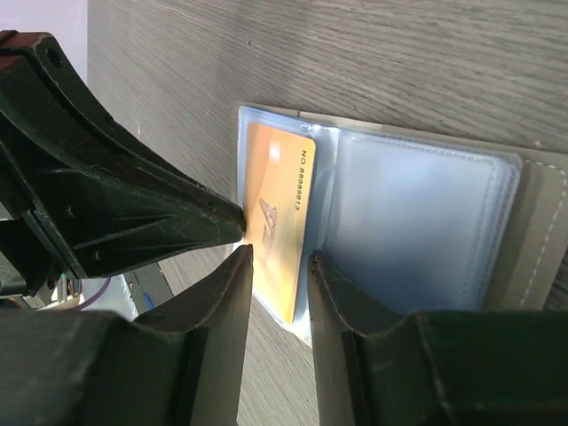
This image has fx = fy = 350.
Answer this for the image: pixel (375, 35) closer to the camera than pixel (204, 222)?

yep

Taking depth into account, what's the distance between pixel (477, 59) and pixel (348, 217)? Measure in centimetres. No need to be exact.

6 cm

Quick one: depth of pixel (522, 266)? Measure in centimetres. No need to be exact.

9 cm

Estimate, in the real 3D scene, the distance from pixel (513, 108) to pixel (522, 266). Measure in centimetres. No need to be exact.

4 cm

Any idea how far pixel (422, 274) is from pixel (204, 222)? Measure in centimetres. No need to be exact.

10 cm

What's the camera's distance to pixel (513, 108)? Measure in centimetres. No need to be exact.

9 cm

